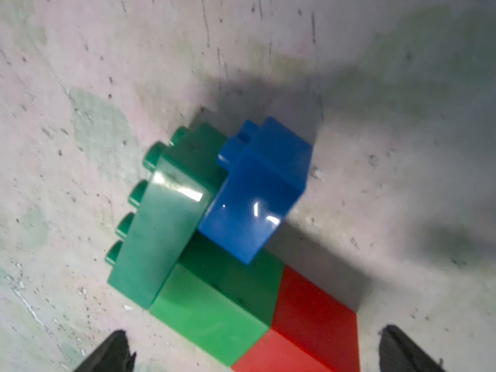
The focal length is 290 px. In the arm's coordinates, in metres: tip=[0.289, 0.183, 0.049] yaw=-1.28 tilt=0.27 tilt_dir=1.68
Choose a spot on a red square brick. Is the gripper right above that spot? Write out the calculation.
Red square brick: at (302, 365)
Where the gripper would land: (258, 307)
Gap right in the picture ≈ 0.017 m
Gap up in the picture ≈ -0.020 m
Picture right, in the arm's axes = (cos(yaw), sin(yaw)) = (cos(-1.28), sin(-1.28)) = (0.287, -0.958)
Picture up, in the arm's axes = (-sin(yaw), cos(yaw)) = (0.958, 0.287)
Move = gap right × picture right + gap up × picture up = 0.017 × (0.287, -0.958) + (-0.020) × (0.958, 0.287) = (-0.014, -0.022) m
Target = tip + move = (0.289, 0.183) + (-0.014, -0.022) = (0.275, 0.161) m
Length of the move = √((-0.014)² + (-0.022)²) = 0.026 m
Lined up (within 0.02 m)? 0.026 ≥ 0.02, so no
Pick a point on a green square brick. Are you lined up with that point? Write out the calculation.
Green square brick: at (216, 300)
Where the gripper would land: (258, 307)
Gap right in the picture ≈ -0.015 m
Gap up in the picture ≈ 0.003 m
Picture right, in the arm's axes = (cos(yaw), sin(yaw)) = (cos(-1.28), sin(-1.28)) = (0.287, -0.958)
Picture up, in the arm's axes = (-sin(yaw), cos(yaw)) = (0.958, 0.287)
Move = gap right × picture right + gap up × picture up = -0.015 × (0.287, -0.958) + 0.003 × (0.958, 0.287) = (-0.001, 0.015) m
Target = tip + move = (0.289, 0.183) + (-0.001, 0.015) = (0.288, 0.198) m
Length of the move = √((-0.001)² + 0.015²) = 0.015 m
Lined up (within 0.02 m)? 0.015 < 0.02, so yes
